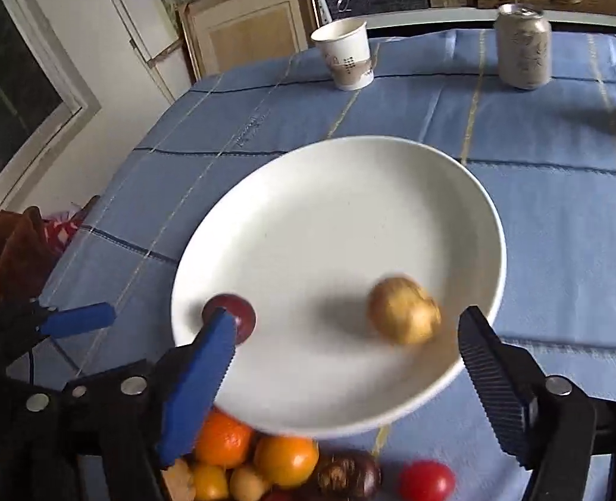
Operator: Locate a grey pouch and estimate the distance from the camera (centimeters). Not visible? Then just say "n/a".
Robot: n/a
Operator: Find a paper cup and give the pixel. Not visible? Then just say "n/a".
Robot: (347,55)
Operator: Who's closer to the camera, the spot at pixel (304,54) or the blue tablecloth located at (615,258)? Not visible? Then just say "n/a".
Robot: The blue tablecloth located at (615,258)
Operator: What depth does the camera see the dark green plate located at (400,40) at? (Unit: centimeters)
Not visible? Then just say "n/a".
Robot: n/a
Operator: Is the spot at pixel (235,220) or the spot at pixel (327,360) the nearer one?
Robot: The spot at pixel (327,360)
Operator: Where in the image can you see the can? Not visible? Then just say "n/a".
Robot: (524,46)
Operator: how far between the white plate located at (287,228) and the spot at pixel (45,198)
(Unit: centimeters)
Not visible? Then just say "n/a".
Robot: Approximately 119.3 centimetres
